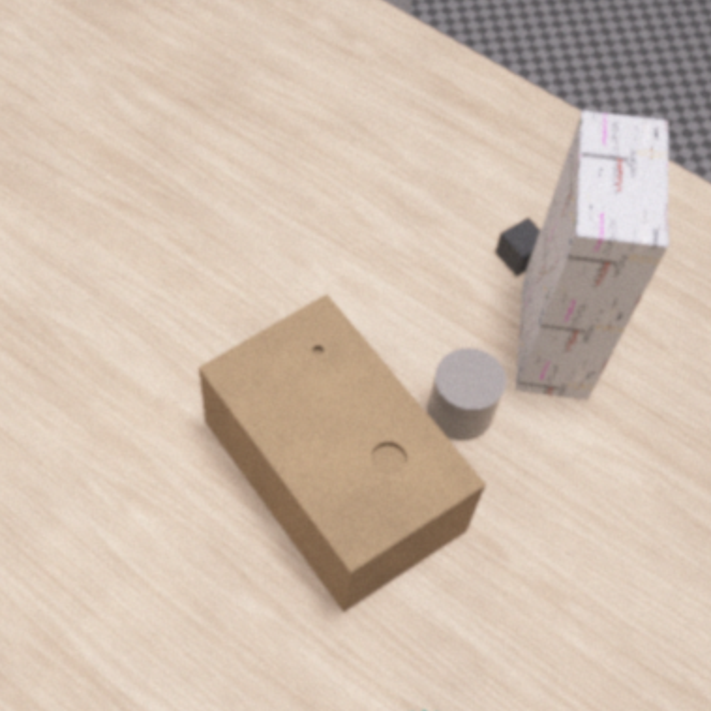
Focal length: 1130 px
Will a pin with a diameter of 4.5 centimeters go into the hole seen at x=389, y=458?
no
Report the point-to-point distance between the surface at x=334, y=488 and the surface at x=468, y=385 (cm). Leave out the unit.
12.6
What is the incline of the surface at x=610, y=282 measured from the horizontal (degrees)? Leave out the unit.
90
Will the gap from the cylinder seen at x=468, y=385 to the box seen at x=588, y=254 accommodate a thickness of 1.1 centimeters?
yes
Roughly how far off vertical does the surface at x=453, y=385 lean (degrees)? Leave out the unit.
90
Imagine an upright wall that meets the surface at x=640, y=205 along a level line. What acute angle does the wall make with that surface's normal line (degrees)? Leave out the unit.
0
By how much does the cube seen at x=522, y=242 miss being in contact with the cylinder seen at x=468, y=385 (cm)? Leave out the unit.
9.5
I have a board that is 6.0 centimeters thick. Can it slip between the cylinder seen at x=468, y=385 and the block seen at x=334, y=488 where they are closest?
no
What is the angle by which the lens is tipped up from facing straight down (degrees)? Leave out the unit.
31
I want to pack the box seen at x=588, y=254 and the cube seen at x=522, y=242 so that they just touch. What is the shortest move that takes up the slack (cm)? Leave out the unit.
0.6
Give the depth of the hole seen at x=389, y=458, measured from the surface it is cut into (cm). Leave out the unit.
0.6
